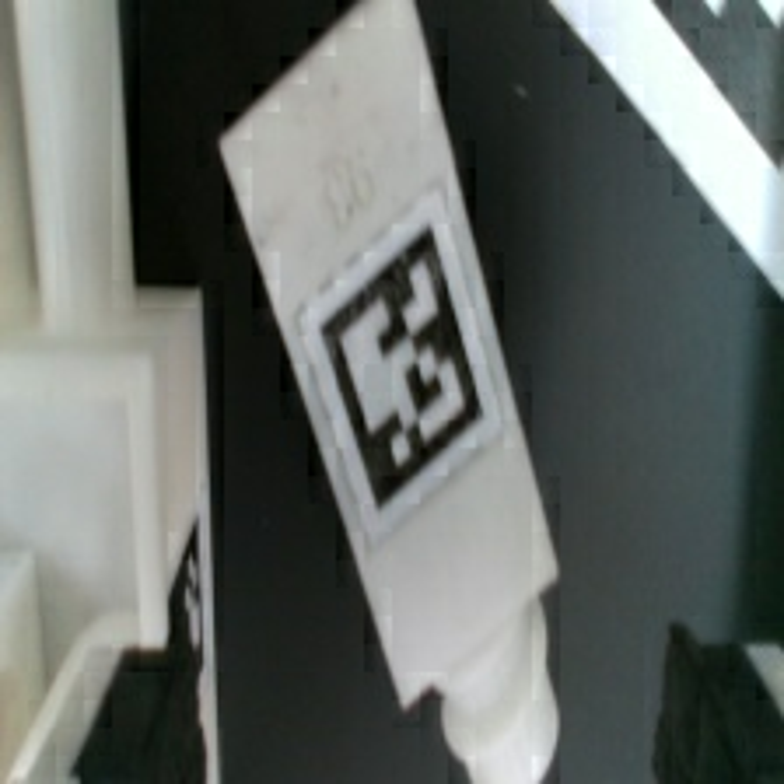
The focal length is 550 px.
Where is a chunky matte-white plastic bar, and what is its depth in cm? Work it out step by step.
Location: (348, 190)
Edges: (314, 425), (504, 377)
Apparent size = √((504 - 314)² + (425 - 377)²) = 196 px
Real size ≈ 3.1 cm
Depth = focal length · real size / apparent size = 550 · 3.1 / 196 = 8.7 cm
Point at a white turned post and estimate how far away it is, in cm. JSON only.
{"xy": [68, 50], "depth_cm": 9.4}
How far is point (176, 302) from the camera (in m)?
0.11
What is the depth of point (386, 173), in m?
0.08
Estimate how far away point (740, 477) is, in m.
0.13
